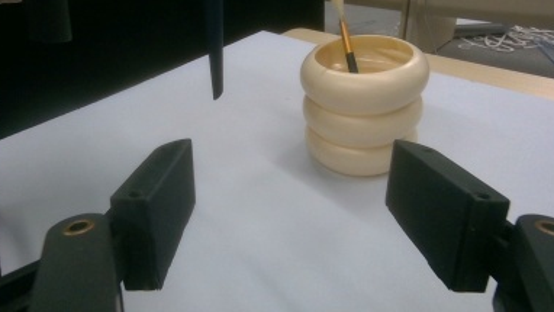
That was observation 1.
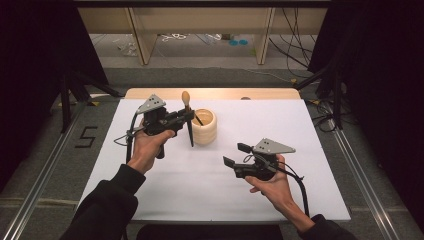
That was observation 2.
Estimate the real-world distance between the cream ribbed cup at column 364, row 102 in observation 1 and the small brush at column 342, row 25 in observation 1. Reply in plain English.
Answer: The estimated distance from the small brush at column 342, row 25 in observation 1 to the cream ribbed cup at column 364, row 102 in observation 1 is 9 centimetres.
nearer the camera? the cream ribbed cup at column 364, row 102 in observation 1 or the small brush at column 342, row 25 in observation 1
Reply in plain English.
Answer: In the depth comparison of the cream ribbed cup at column 364, row 102 in observation 1 and the small brush at column 342, row 25 in observation 1, the closer one is the cream ribbed cup.
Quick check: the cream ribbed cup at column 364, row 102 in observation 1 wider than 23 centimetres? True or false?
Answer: false
